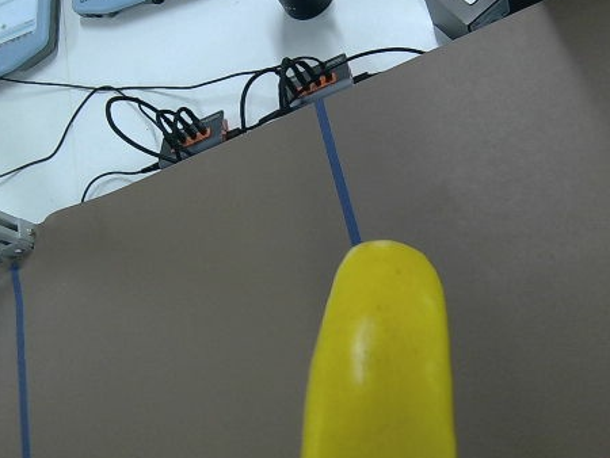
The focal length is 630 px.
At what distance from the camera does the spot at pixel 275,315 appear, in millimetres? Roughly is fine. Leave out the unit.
590
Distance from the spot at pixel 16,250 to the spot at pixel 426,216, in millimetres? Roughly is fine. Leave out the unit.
469
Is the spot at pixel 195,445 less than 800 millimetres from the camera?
yes
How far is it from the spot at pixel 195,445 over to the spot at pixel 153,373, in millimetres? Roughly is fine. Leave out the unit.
86
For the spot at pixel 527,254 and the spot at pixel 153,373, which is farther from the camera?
spot at pixel 153,373
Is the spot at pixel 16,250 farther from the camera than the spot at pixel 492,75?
yes
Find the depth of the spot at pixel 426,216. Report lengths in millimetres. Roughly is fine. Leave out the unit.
562
